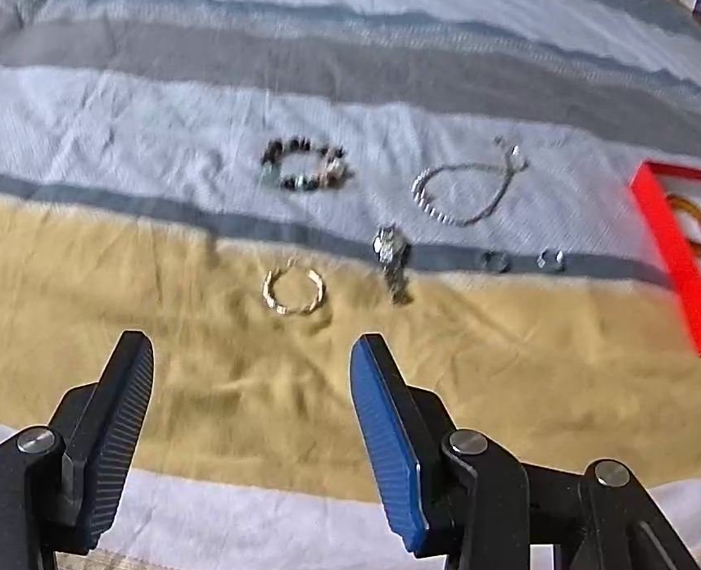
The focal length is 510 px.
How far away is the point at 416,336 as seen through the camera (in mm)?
321

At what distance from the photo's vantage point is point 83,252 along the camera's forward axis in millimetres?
305

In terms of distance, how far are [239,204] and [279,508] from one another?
0.721 ft

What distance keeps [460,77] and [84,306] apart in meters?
0.460

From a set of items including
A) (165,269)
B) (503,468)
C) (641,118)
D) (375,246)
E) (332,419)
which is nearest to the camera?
(503,468)

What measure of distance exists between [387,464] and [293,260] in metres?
0.268

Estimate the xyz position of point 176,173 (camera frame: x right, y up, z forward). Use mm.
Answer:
(-136, 87, 373)

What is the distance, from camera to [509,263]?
372 millimetres

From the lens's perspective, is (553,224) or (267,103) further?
(267,103)

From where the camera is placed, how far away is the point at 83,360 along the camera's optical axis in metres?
0.267

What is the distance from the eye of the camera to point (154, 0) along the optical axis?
593 millimetres

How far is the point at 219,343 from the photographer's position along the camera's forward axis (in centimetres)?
29.3

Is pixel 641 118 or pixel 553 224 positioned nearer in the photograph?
pixel 553 224

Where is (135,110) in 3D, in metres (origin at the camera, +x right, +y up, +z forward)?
(-0.197, 0.161, 0.418)

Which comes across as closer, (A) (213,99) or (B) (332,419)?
(B) (332,419)

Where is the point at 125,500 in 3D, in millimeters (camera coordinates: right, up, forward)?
(-110, -117, 228)

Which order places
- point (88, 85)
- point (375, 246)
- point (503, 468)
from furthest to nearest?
point (88, 85) > point (375, 246) > point (503, 468)

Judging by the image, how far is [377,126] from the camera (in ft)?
1.488

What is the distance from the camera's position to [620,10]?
35.16 inches

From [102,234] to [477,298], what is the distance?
26.6cm

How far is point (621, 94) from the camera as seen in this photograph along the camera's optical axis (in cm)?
59.0

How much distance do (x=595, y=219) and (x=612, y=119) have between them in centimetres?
21.3

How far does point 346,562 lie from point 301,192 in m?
0.266
